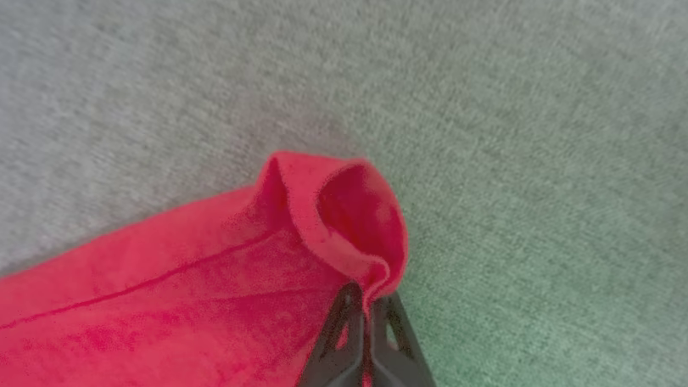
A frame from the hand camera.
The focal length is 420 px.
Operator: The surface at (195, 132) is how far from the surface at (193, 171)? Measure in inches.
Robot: Best guess: 0.4 in.
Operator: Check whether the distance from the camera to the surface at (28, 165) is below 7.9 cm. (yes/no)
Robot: No.
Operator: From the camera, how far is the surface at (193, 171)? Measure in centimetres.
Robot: Depth: 10.7 cm.
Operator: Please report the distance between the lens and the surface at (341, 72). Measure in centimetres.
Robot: The surface at (341, 72) sits about 10.6 cm away.
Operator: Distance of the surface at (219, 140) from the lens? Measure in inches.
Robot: Estimated at 4.2 in.
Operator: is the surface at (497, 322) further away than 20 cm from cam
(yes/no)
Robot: No.
